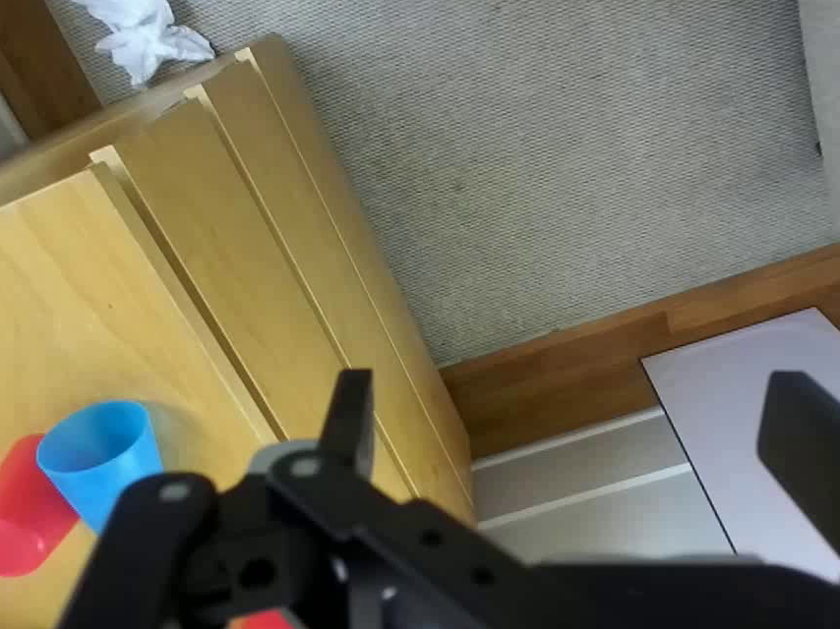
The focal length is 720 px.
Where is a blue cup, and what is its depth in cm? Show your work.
Pixel: (84, 467)
Edge pixels: (62, 493), (146, 411)
Size in the image = sqrt((146 - 62)^2 + (493 - 411)^2) = 117 px
Real size ≈ 7.6 cm
Distance from the camera = focal length * real size / size in the image = 720 * 7.6 / 117 = 46.8 cm
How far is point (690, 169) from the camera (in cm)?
123.2
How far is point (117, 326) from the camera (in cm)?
51.4
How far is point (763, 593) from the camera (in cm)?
9.0
